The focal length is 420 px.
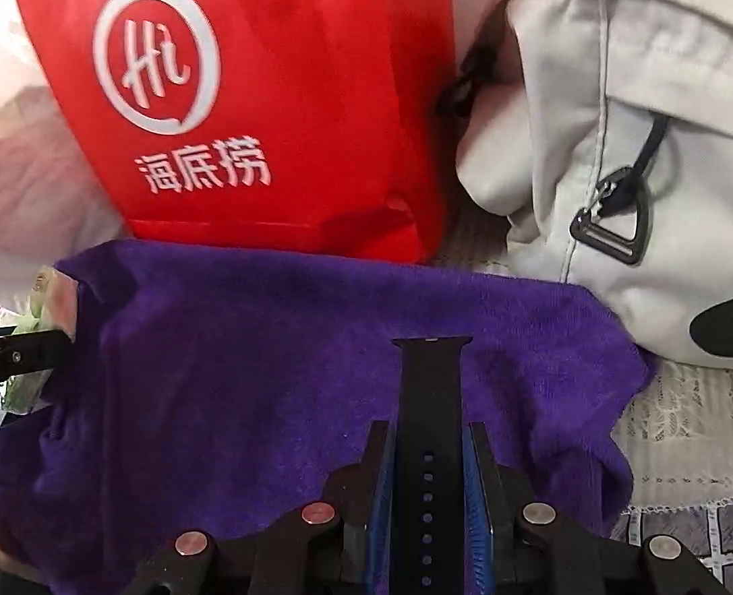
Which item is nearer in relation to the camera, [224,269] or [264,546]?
[264,546]

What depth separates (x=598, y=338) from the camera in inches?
5.86

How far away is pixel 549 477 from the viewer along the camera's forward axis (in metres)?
0.136

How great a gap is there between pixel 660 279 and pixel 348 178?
141 millimetres

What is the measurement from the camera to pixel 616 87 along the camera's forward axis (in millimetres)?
120

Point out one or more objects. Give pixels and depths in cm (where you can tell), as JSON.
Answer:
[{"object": "white sling bag", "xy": [724, 194], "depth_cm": 10.8}, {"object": "tissue pack", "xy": [40, 292]}, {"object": "red paper bag", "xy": [259, 73], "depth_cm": 15.1}, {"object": "black watch strap", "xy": [427, 410], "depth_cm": 11.6}]

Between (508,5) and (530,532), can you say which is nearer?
(530,532)

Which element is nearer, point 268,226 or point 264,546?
point 264,546

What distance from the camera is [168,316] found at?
0.255m

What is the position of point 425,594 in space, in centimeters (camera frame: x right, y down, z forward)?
(1.2, 7.1, 8.0)

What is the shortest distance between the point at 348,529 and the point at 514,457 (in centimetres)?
10.8

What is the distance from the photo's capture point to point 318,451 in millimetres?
178

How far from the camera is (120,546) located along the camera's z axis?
6.14 inches

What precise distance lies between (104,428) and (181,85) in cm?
18.9

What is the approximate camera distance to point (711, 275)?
0.408 ft

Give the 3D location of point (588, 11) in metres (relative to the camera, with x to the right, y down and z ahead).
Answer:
(0.074, -0.107, 0.109)

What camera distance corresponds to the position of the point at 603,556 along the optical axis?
56 millimetres

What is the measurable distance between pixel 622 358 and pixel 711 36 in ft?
0.433
